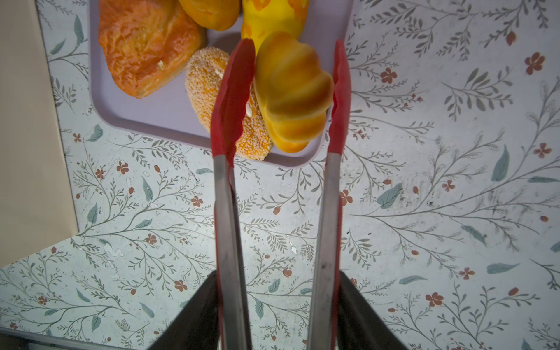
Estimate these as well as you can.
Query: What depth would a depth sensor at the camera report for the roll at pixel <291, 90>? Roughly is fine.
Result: 0.14 m
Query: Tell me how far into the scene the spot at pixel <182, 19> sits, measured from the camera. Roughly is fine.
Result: 0.18 m
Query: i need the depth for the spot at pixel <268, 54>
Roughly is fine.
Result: 0.15 m
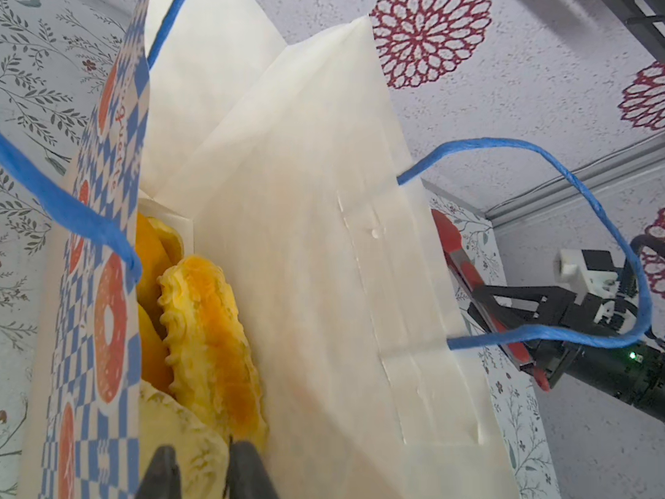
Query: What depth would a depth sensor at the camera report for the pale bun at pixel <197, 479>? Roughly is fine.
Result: 0.20 m
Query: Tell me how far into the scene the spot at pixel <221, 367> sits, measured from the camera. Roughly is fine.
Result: 0.28 m
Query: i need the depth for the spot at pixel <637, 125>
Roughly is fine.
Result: 0.83 m
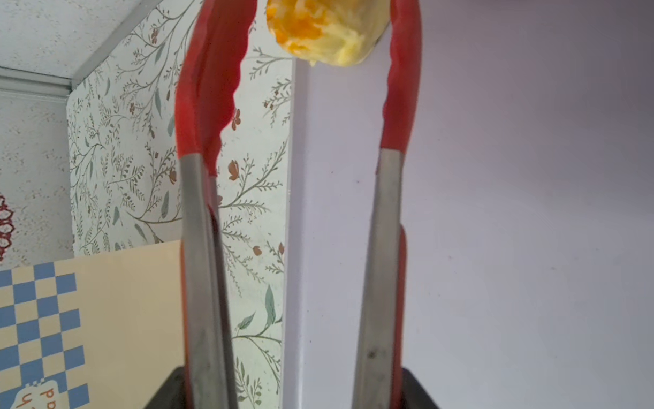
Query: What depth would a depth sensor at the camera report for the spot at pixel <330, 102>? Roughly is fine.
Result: 0.21 m
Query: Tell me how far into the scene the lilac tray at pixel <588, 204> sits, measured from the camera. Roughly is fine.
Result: 0.14 m
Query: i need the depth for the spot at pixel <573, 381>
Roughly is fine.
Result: 0.15 m
